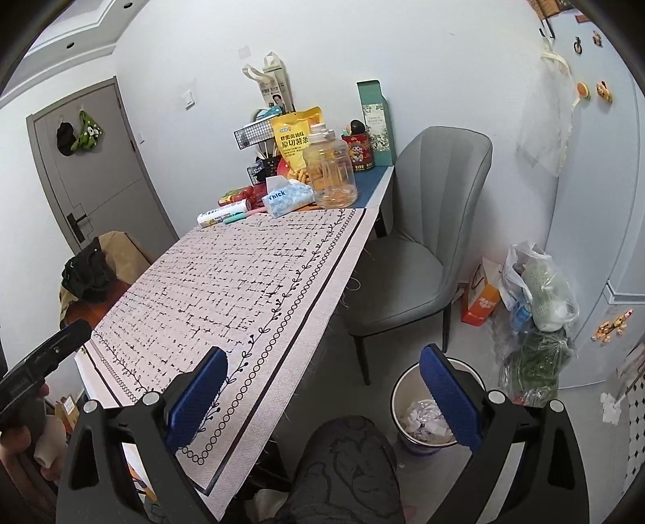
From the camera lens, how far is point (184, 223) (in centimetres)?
178.0

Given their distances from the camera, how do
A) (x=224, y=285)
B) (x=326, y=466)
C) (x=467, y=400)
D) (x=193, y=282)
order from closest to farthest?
(x=467, y=400), (x=326, y=466), (x=224, y=285), (x=193, y=282)

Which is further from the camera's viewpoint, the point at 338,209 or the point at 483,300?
the point at 483,300

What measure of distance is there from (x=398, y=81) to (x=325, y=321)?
0.907 m

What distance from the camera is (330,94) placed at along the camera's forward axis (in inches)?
32.10

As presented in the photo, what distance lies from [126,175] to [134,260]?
1263mm

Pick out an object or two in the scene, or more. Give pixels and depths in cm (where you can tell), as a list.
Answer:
- clear jar (331,171)
- grey door (93,161)
- yellow snack bag (294,139): 72.8 cm
- round bin (401,389): 58.0 cm
- grey chair (423,242): 91.5 cm
- green box (375,121): 77.3 cm

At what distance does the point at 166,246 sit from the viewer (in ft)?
6.117

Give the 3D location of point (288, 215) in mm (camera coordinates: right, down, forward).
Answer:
(-97, -176, 687)

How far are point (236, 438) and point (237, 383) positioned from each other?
81mm

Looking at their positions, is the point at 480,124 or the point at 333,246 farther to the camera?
the point at 480,124

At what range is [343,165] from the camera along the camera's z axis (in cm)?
58.6

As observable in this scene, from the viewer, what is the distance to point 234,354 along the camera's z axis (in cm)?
33.9

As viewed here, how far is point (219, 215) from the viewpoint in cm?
76.9

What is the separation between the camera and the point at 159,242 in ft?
5.878

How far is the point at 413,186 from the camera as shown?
0.841 m

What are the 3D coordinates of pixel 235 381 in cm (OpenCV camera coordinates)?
(-11.9, 14.2, 30.1)

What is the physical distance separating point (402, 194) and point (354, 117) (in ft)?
1.239
